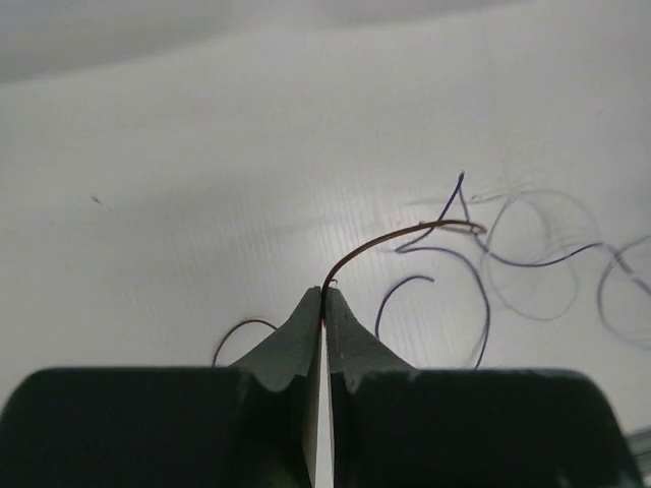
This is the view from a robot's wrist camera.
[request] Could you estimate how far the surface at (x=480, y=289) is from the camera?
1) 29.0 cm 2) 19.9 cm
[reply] 1
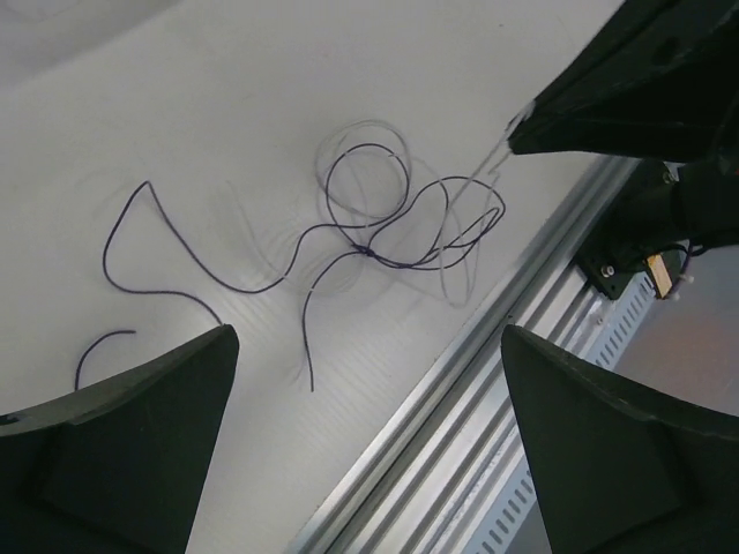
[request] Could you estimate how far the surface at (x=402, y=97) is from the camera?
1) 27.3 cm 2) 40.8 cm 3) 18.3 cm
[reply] 2
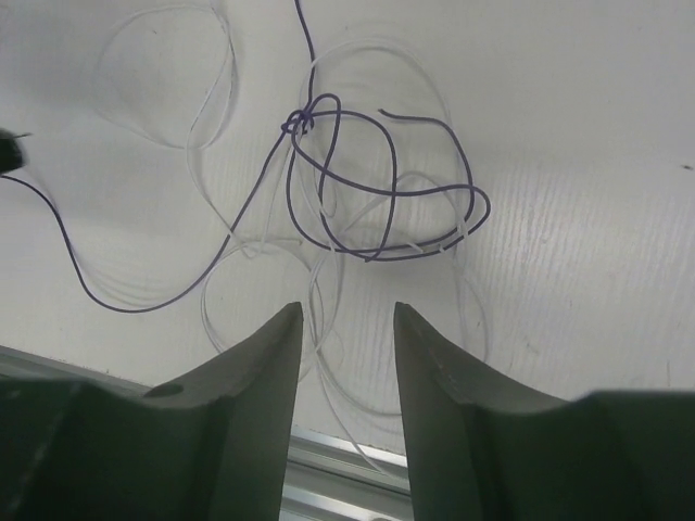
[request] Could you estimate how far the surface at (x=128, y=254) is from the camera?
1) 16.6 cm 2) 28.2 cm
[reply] 2
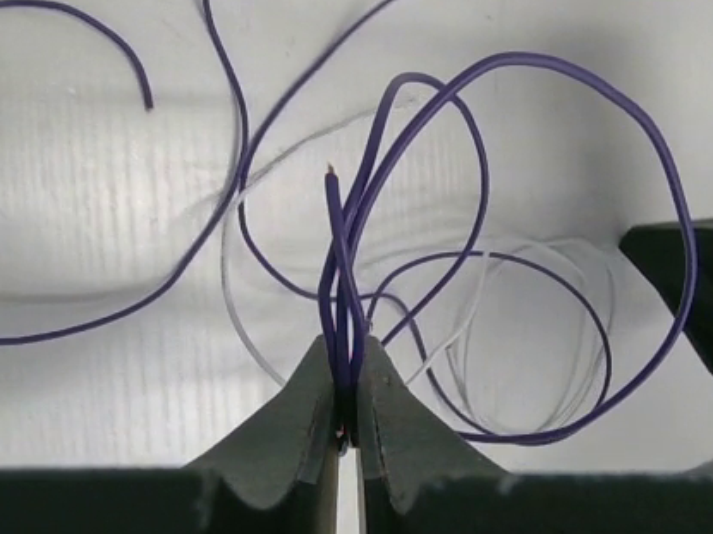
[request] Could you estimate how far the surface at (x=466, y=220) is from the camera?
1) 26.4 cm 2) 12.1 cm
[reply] 1
